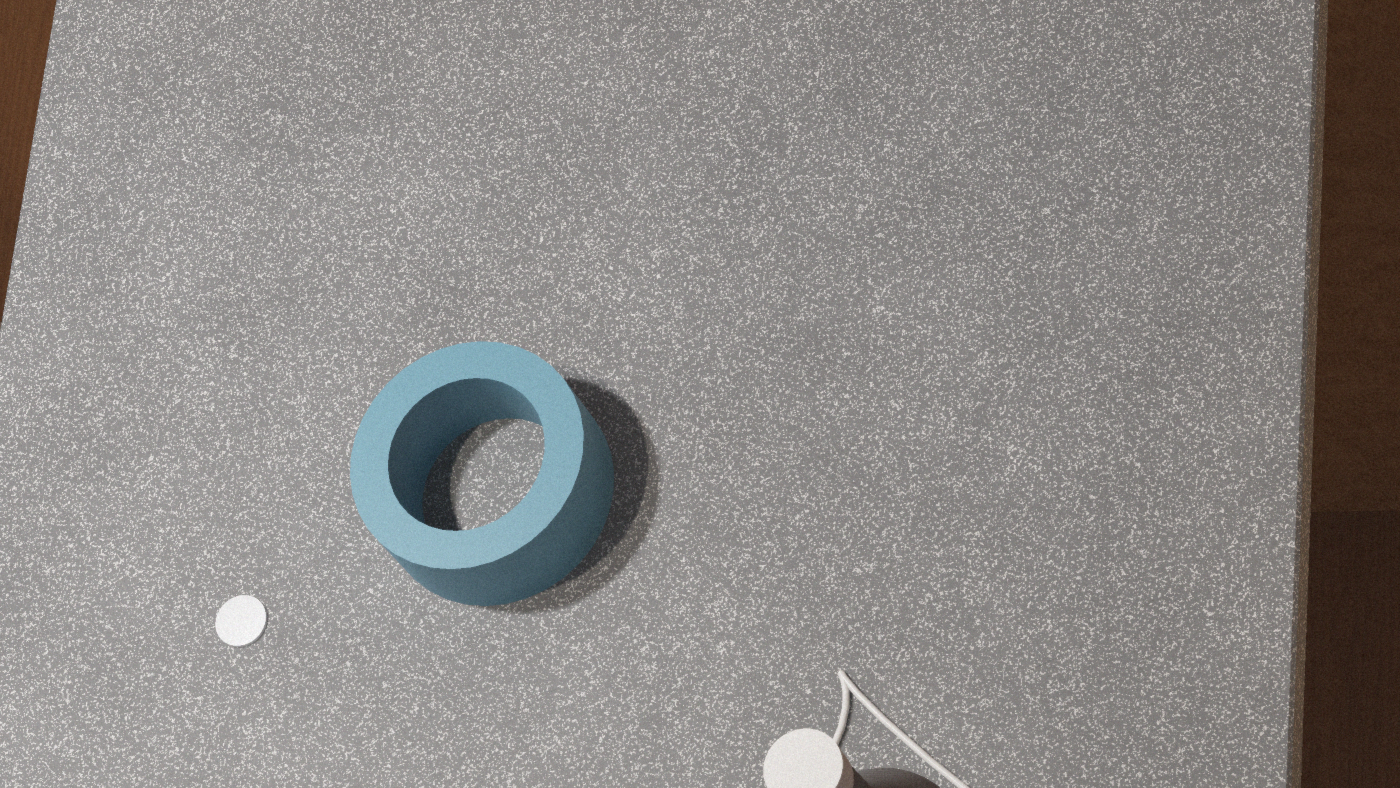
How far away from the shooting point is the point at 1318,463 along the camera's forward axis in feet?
8.793

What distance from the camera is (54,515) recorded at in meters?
1.991

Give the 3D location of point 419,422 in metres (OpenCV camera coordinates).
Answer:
(-0.131, 0.013, 1.916)

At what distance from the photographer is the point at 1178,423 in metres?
1.847

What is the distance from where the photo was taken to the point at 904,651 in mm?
1840

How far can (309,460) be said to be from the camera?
1.964 m

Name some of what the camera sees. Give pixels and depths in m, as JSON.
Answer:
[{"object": "coin", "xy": [241, 621], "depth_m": 1.937}]

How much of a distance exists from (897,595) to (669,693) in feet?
0.370

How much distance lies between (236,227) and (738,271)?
0.863 ft

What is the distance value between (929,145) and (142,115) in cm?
41.1

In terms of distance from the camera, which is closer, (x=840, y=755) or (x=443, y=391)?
(x=840, y=755)

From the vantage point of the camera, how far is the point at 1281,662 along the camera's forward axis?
70.44 inches

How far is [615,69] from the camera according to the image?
2004mm

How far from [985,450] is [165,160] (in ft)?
1.514

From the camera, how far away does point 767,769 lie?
150.7 cm

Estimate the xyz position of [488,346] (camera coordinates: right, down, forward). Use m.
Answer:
(-0.098, -0.022, 1.906)
